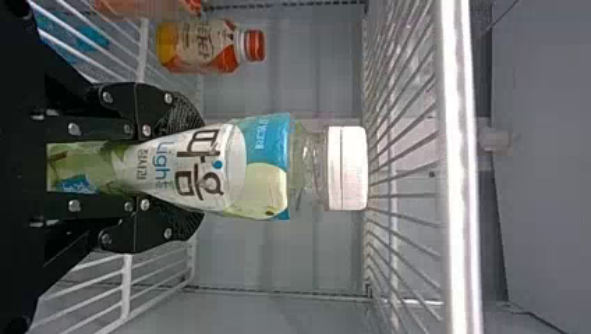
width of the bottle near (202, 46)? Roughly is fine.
The bottle near (202, 46) measures 60 mm across.
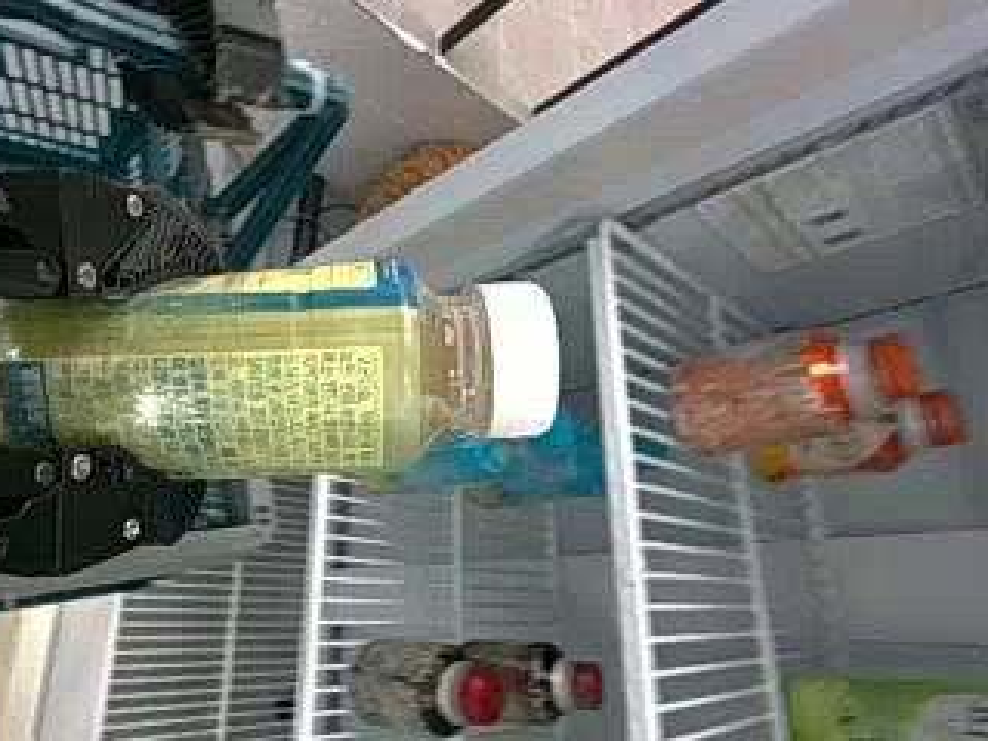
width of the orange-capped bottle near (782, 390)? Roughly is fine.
The orange-capped bottle near (782, 390) measures 58 mm across.
